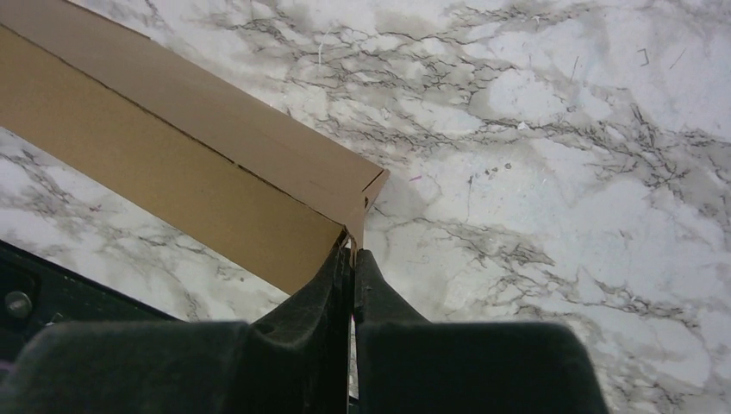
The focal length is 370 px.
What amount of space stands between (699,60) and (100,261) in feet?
1.953

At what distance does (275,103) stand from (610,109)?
0.985ft

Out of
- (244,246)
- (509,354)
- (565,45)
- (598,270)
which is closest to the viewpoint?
(509,354)

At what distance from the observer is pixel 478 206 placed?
34.5cm

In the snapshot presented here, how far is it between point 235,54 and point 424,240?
0.815ft

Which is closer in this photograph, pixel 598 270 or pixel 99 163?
pixel 99 163

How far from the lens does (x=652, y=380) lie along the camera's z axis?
0.351 metres

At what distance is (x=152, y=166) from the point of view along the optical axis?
181mm

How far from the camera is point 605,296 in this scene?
34.5 cm

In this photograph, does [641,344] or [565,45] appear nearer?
[565,45]

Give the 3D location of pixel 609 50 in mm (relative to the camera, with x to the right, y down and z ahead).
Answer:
(207, -136, 317)

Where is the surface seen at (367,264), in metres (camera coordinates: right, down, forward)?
(0.000, 0.018, 0.122)

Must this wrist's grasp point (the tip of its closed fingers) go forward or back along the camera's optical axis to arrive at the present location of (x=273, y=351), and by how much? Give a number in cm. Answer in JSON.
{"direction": "back", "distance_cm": 10.8}

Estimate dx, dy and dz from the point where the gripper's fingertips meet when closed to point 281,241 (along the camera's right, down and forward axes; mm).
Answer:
(-36, -3, 28)

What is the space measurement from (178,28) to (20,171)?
229 millimetres

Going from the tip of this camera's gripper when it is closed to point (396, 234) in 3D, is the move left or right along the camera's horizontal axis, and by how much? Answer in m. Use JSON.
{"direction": "right", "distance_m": 0.032}

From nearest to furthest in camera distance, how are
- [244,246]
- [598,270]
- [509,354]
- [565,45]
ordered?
[509,354]
[244,246]
[565,45]
[598,270]

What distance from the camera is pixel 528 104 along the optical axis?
32.9 centimetres

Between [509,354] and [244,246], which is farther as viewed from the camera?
[244,246]

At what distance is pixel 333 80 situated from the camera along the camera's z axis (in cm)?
34.3

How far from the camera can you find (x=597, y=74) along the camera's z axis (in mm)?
321

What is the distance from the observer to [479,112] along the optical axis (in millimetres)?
334

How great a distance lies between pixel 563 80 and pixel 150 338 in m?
0.369

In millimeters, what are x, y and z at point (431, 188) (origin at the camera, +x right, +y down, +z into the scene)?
(59, -19, 348)

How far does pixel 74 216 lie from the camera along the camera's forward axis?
38.7 centimetres

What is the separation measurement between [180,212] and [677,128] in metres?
0.391

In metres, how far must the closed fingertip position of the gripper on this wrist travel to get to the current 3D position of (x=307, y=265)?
0.037
